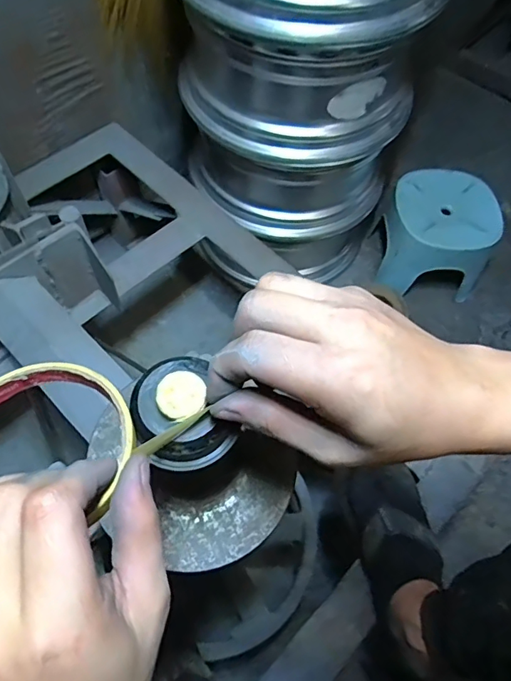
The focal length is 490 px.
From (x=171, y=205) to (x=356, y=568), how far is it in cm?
64.1

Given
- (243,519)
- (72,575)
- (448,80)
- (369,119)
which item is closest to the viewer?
(72,575)

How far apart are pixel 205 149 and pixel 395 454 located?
83.8 centimetres

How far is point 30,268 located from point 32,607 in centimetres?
56.2

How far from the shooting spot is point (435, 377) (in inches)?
8.76

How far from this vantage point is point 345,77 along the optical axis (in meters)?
0.703

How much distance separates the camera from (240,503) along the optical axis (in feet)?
1.106

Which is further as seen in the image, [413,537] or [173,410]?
[413,537]

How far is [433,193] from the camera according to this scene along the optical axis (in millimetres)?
1017

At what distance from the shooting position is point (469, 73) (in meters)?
1.315

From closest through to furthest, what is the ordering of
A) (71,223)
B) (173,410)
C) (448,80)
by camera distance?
(173,410) < (71,223) < (448,80)

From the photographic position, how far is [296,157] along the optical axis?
2.632 feet

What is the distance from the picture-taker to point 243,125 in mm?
790

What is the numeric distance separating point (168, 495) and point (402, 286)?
2.768 feet

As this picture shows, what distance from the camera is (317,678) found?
1.845 feet

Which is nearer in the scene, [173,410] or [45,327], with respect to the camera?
[173,410]

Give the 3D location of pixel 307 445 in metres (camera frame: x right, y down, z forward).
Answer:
(0.024, 0.049, 0.229)

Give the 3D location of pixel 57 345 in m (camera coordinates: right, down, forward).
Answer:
(-0.240, 0.006, 0.588)

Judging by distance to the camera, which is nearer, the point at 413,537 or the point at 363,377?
the point at 363,377

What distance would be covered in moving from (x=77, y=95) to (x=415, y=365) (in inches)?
34.21

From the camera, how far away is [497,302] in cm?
109.7

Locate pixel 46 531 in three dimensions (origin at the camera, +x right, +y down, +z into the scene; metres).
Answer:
(-0.073, 0.066, 0.169)

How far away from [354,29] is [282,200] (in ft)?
1.234
